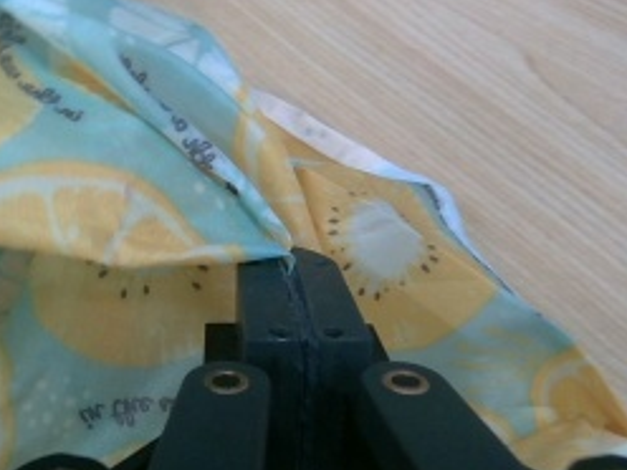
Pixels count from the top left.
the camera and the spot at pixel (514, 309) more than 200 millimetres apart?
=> no
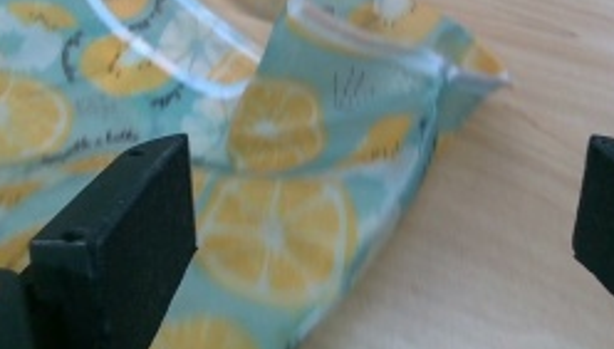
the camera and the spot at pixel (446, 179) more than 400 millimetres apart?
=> no
